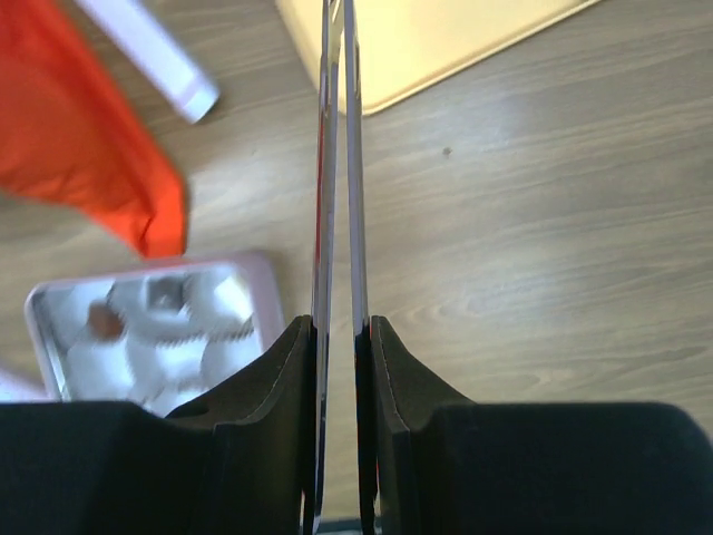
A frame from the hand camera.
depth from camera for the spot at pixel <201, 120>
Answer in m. 0.349
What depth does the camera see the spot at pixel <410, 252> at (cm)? 35.8
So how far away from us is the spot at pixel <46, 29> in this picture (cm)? 33.4
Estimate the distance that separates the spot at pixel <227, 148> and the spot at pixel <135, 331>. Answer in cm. 17.0
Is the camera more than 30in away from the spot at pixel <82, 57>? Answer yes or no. no
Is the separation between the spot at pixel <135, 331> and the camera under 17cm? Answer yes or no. no
